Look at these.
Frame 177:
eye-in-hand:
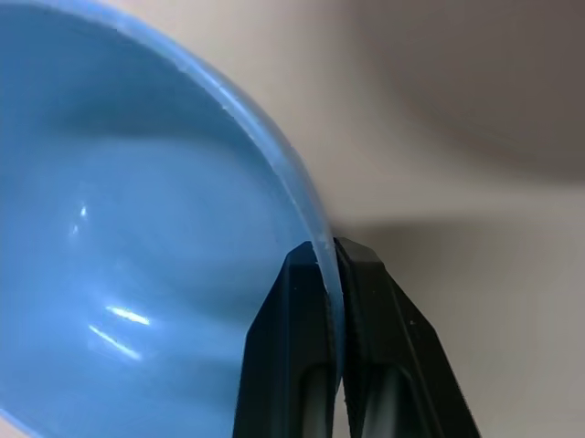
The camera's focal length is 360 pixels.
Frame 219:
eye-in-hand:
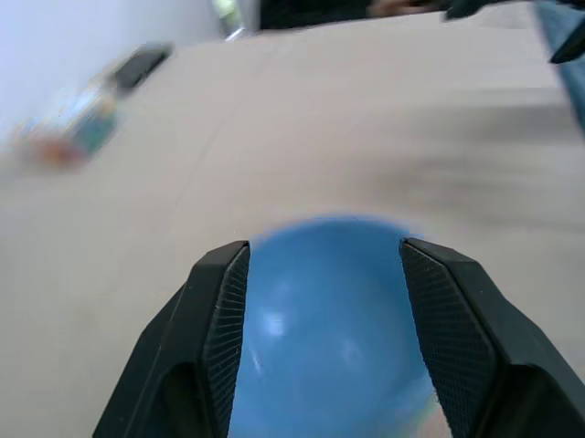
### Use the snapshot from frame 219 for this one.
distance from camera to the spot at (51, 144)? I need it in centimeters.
50.0 cm

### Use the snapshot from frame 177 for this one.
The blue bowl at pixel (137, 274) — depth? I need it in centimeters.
13.9 cm

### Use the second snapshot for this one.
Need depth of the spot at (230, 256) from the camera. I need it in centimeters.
8.5 cm

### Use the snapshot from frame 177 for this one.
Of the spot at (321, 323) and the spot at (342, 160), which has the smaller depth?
the spot at (321, 323)

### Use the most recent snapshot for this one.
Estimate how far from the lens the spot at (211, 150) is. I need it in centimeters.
44.7 cm

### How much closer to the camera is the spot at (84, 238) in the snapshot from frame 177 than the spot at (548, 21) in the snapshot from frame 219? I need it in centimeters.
33.7 cm

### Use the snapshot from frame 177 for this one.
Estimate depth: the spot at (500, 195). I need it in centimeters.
10.5 cm

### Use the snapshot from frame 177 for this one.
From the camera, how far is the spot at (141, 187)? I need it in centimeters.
12.0 cm

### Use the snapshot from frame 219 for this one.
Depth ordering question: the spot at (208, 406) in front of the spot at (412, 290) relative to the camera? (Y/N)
Y

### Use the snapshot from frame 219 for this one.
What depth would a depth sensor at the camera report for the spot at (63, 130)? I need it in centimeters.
48.1 cm

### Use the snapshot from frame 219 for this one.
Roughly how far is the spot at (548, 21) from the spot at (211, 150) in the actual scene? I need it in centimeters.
47.7 cm

